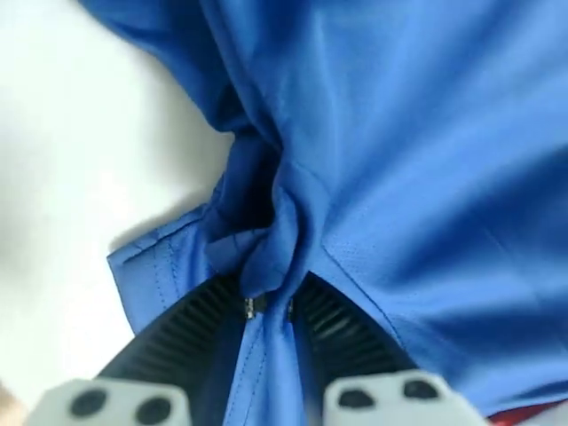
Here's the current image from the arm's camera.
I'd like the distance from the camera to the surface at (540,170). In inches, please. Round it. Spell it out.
five inches
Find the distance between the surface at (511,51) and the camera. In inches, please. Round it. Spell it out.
five inches
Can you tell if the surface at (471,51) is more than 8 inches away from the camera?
no
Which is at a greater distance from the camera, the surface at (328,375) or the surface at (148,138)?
the surface at (148,138)
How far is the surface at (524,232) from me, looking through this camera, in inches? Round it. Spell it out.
five inches
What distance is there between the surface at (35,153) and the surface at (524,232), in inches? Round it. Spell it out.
six inches
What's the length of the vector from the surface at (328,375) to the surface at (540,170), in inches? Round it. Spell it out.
four inches
